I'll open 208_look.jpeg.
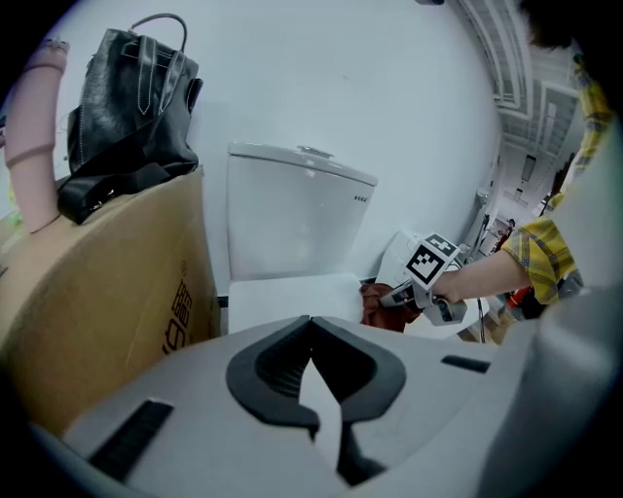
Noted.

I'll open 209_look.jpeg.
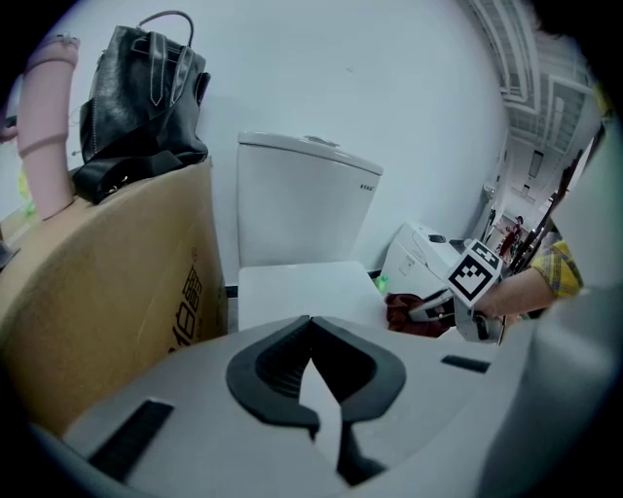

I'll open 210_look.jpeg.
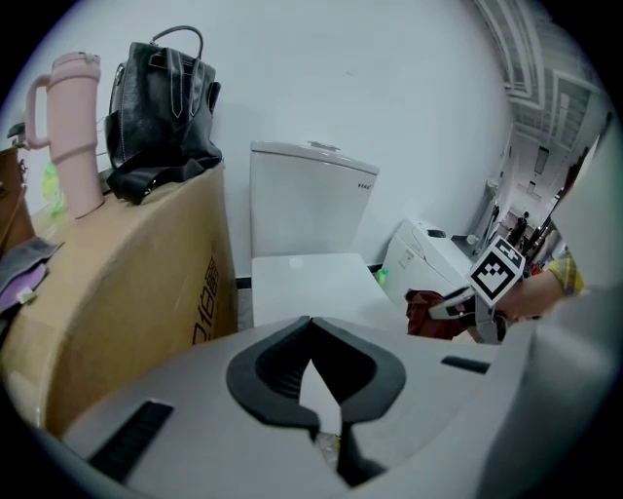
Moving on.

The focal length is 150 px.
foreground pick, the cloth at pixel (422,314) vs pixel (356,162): cloth at pixel (422,314)
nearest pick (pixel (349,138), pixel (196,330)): pixel (196,330)
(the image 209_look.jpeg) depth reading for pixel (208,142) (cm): 32.0
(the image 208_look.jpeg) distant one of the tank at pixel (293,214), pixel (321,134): pixel (321,134)
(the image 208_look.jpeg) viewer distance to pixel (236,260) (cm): 32.5
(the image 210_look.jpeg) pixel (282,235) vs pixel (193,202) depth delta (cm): 20.7
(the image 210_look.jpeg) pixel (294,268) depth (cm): 38.6
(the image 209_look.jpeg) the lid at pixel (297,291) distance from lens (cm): 31.6
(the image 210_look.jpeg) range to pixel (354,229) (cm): 48.4
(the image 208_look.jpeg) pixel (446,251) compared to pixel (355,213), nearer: pixel (446,251)
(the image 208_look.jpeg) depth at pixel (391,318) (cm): 30.6
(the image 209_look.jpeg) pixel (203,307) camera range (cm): 30.1
